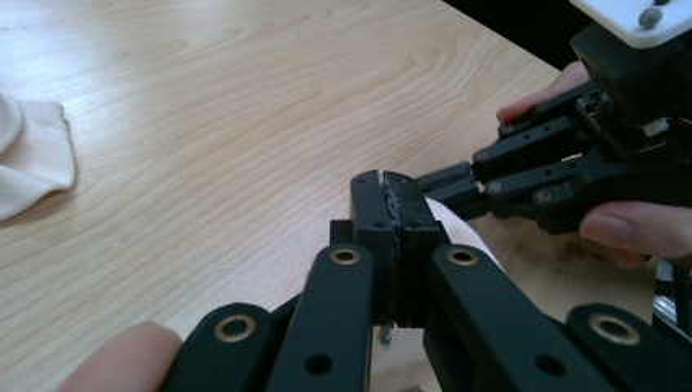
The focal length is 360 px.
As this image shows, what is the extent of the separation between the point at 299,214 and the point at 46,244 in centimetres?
10.6

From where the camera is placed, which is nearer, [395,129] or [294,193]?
[294,193]

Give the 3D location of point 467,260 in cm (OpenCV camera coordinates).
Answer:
(2.5, 1.3, 7.4)

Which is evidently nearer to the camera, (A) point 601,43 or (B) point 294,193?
(A) point 601,43

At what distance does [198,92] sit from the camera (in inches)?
8.86

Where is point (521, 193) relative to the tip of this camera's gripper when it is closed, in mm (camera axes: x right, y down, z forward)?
(72, -9, 50)

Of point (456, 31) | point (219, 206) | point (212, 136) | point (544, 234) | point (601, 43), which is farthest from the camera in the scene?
point (456, 31)

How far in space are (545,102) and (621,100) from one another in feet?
0.173

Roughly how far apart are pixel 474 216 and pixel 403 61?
208 millimetres

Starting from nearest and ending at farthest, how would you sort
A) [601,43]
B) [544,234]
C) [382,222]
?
[382,222]
[601,43]
[544,234]

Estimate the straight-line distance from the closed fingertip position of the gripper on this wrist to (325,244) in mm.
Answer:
70

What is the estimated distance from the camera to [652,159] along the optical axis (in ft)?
0.460

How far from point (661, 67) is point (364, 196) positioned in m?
0.118

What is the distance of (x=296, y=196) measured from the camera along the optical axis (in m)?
0.193

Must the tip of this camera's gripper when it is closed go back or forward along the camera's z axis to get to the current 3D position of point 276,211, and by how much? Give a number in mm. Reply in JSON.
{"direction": "forward", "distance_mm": 70}

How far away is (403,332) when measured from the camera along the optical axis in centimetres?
15.8

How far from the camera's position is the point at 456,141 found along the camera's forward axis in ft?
0.897

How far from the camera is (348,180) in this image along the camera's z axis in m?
0.212

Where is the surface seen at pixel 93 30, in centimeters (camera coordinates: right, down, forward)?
(-16.9, -11.1, 23.5)

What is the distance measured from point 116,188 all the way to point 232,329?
0.139m

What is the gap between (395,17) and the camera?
403mm

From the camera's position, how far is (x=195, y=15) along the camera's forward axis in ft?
0.928

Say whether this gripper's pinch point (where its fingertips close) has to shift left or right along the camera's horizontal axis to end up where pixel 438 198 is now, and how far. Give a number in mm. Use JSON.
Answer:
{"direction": "right", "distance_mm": 36}

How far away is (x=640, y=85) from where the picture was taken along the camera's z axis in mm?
128

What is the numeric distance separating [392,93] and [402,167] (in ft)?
0.282

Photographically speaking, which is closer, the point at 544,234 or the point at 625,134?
the point at 625,134

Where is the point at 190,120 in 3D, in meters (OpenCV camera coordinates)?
(-0.091, -0.045, 0.207)
